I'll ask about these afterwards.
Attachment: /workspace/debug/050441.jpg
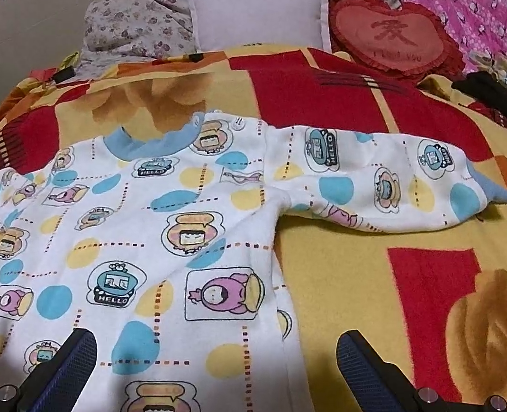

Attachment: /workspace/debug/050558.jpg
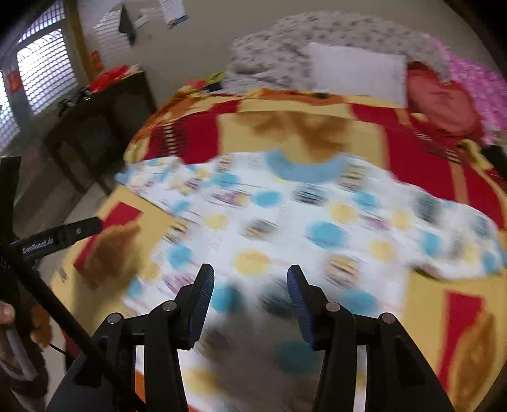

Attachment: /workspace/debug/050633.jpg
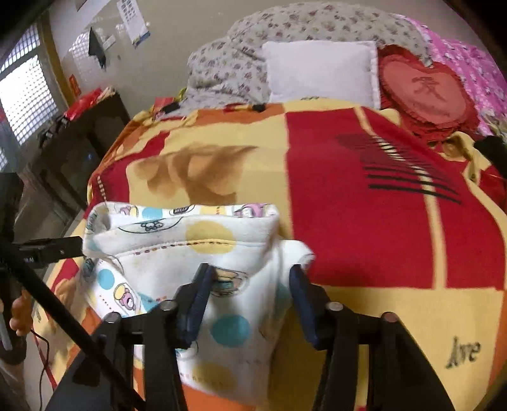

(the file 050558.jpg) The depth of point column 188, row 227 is 209 mm.
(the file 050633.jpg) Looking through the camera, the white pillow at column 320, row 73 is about 440 mm away.
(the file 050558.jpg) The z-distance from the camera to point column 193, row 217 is 215 mm.
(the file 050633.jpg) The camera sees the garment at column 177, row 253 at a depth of 135 mm.
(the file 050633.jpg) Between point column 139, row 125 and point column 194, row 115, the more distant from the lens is point column 139, row 125.
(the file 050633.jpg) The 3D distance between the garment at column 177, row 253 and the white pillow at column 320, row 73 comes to 618 mm.
